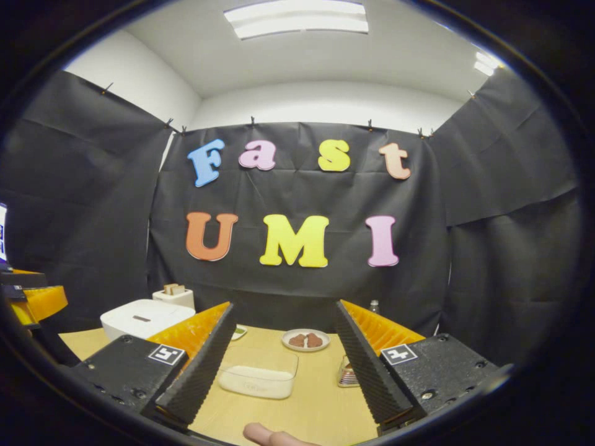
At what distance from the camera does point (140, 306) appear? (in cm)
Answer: 41.3
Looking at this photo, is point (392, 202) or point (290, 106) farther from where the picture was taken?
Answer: point (290, 106)
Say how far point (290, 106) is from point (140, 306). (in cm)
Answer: 225.9
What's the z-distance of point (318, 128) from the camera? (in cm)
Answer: 122.5
